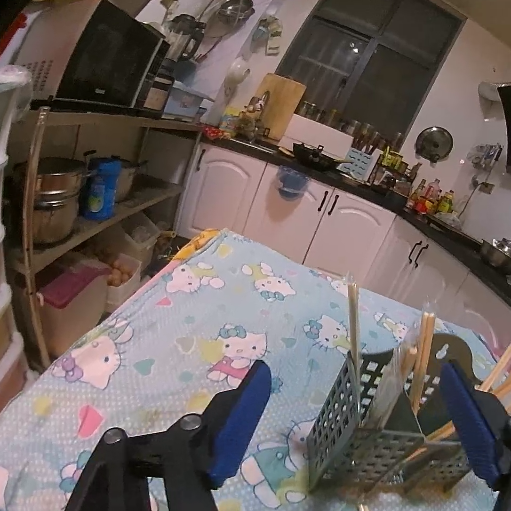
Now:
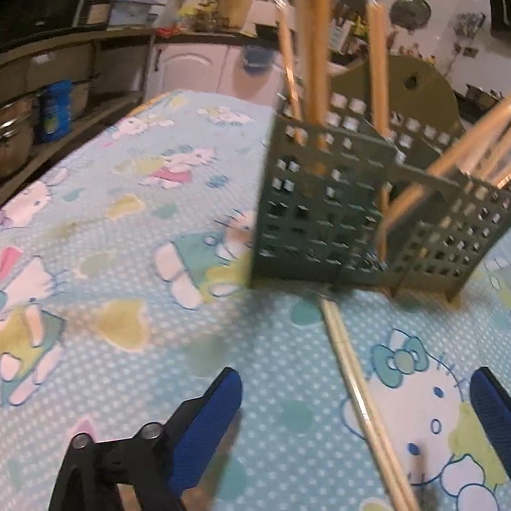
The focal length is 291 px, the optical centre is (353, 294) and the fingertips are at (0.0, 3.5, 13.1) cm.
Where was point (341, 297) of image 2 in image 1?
[370, 499]
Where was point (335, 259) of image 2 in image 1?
[371, 479]
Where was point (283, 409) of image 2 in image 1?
out of view
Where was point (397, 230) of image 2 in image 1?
[415, 463]
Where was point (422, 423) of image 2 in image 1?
out of view
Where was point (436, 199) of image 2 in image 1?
[444, 450]
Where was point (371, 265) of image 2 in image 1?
[394, 481]
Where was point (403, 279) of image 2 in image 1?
[414, 485]
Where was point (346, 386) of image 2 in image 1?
out of view
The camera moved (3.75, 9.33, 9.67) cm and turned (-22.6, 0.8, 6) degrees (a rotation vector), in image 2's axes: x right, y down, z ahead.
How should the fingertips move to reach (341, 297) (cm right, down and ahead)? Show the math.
Same point in image 1: (370, 499)
Lens distortion: too large to triangulate
Depth ~ 19.8 cm
Right of the camera = (x - centre x) * depth / focal length = (341 - 353) * 19.8 / 291 = -0.8 cm
Down from the camera = (y - centre y) * depth / focal length = (297 - 294) * 19.8 / 291 = 0.2 cm
From the fingertips = (right, down, depth) - fingertips = (-0.8, 0.2, 19.8) - (0.0, 3.5, 13.1) = (-0.8, -3.3, 6.7) cm
Between the fingers? no
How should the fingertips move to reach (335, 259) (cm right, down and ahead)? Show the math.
Same point in image 1: (371, 479)
Lens distortion: too large to triangulate
Depth ~ 18.7 cm
Right of the camera = (x - centre x) * depth / focal length = (335 - 353) * 18.7 / 291 = -1.2 cm
Down from the camera = (y - centre y) * depth / focal length = (259 - 294) * 18.7 / 291 = -2.2 cm
From the fingertips = (right, down, depth) - fingertips = (-1.2, -2.2, 18.7) - (0.0, 3.5, 13.1) = (-1.2, -5.7, 5.6) cm
Between the fingers? no
